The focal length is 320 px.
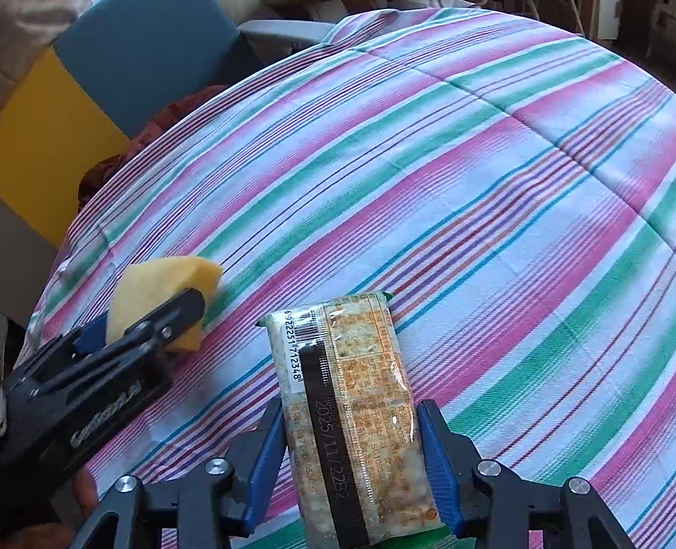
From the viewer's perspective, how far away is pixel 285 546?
10.6 cm

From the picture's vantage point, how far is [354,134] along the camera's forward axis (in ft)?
0.705

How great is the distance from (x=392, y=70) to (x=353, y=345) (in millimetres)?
262

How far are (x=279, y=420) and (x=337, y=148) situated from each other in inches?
7.14

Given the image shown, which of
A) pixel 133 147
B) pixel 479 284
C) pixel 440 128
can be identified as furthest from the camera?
pixel 133 147

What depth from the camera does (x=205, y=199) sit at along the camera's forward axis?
0.239 meters

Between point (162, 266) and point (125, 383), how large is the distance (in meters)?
0.095

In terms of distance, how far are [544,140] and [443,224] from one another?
0.343 feet

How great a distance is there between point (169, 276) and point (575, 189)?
0.781 ft

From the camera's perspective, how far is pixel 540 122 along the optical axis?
0.172 metres

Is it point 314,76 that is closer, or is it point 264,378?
point 264,378

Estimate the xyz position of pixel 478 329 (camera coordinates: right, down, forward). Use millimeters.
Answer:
(62, 23, 129)

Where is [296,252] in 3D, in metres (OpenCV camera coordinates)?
(-0.024, -0.013, 0.182)

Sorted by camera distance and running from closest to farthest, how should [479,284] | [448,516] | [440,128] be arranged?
[448,516], [479,284], [440,128]

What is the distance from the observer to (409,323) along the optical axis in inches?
5.55

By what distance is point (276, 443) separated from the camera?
8.7cm

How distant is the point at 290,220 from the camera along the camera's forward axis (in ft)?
0.640

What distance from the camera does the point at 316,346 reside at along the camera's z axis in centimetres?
11.3

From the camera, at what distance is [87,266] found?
0.269 metres

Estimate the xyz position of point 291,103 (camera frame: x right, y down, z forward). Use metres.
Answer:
(-0.045, -0.164, 0.268)

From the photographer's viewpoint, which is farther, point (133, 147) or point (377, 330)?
point (133, 147)

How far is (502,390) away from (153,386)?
0.138 metres

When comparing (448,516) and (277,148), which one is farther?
(277,148)
